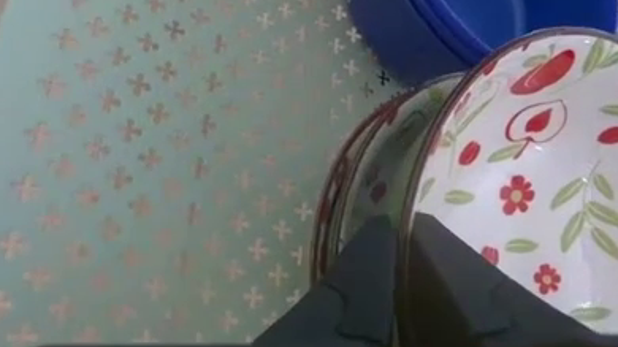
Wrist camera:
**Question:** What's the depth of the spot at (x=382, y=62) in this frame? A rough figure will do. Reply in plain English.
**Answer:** About 22 cm from the camera.

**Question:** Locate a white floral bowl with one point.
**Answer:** (x=593, y=202)

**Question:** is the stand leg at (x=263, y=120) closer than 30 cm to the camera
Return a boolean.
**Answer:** I don't see a stand leg.

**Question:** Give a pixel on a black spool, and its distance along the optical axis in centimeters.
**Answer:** This photo doesn't show any black spool.

